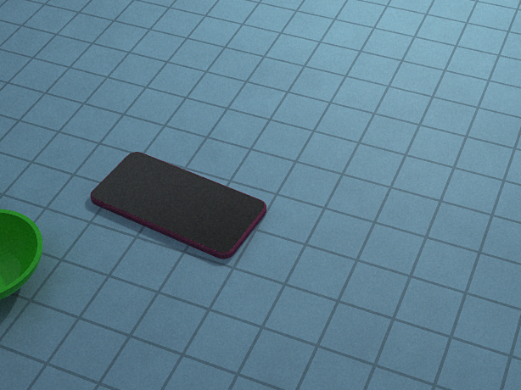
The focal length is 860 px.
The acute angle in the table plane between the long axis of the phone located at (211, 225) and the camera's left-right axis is 30 degrees.
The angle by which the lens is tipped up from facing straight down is 44 degrees.
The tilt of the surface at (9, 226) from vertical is 33 degrees.
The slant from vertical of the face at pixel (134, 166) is 90 degrees.
